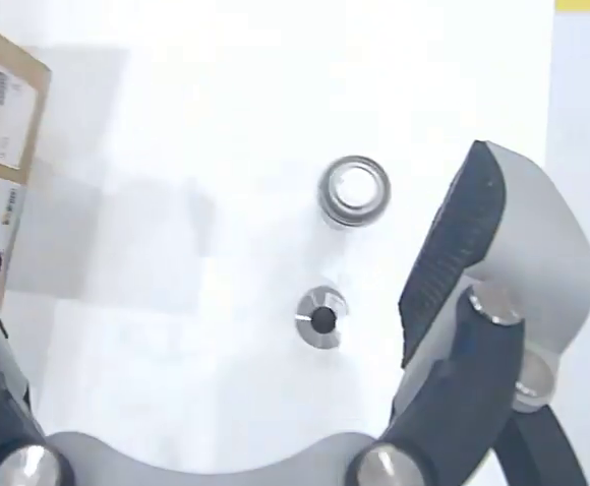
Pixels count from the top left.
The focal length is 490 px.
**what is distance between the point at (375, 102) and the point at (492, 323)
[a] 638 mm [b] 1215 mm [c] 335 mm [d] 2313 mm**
[c]

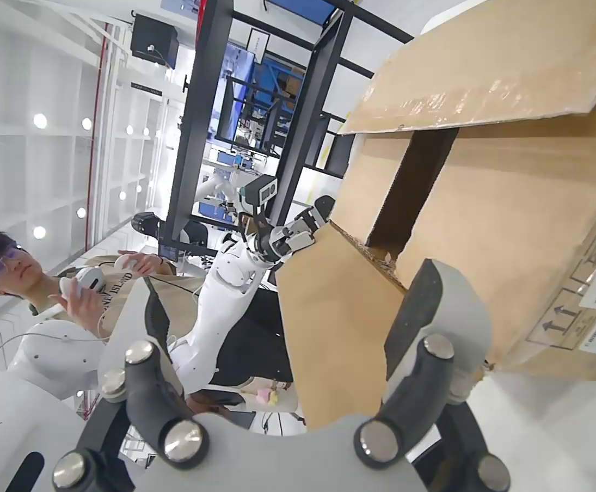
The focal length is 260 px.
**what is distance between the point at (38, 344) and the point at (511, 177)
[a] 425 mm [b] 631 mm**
[b]

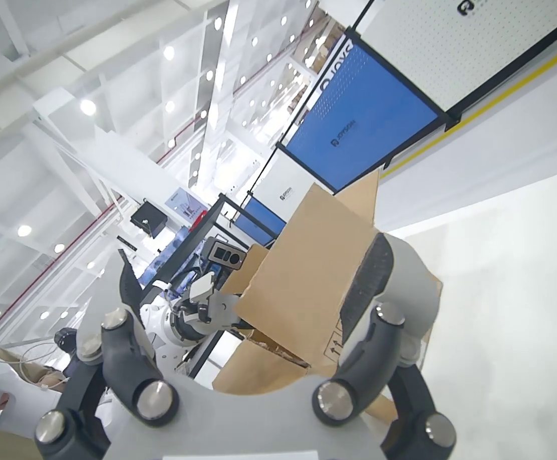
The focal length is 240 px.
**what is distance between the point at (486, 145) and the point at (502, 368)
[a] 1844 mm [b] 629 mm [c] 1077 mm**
[a]

